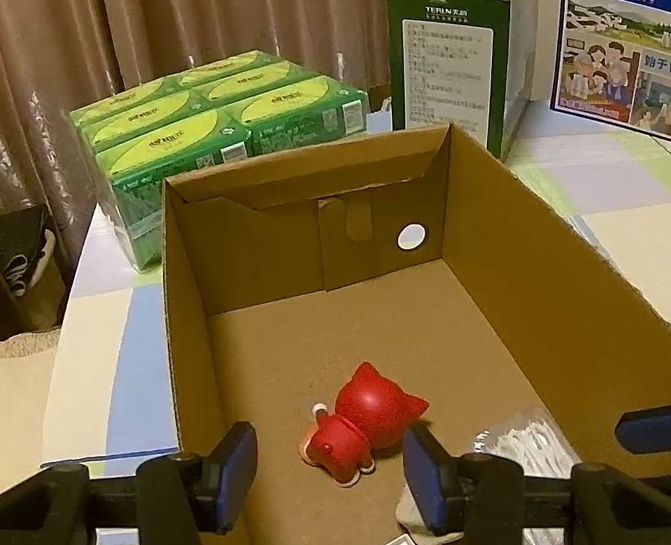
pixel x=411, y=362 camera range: 36.3 centimeters.
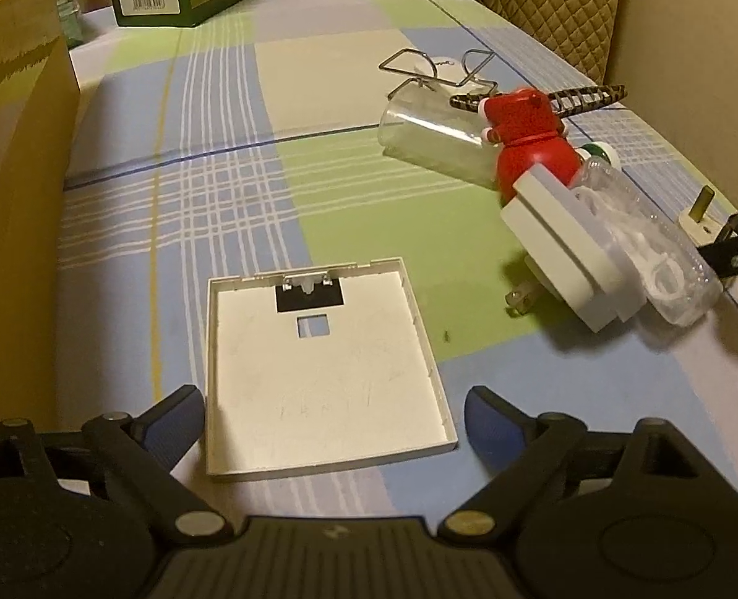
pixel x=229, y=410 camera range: 16.3 centimeters.
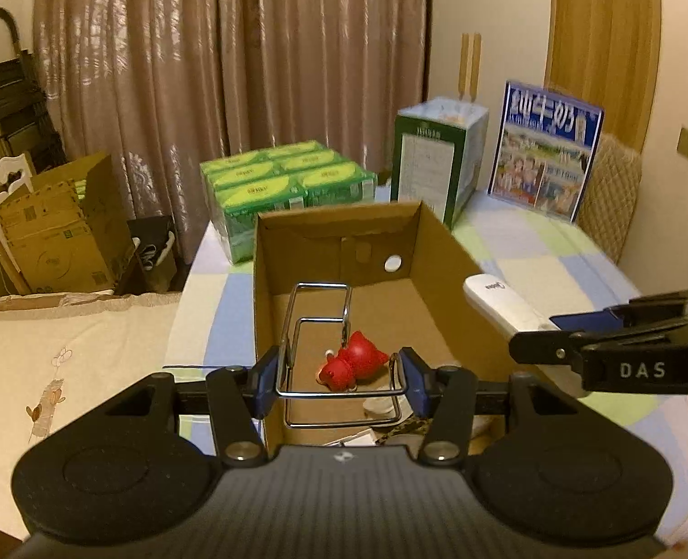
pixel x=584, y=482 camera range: 4.2 centimeters.
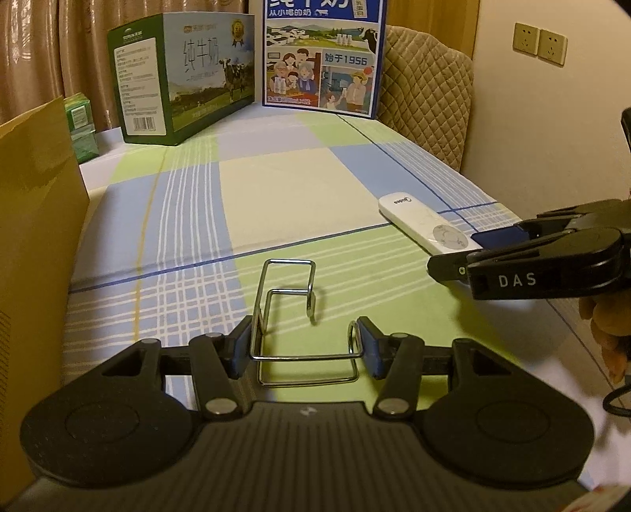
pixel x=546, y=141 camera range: 53.9 centimeters.
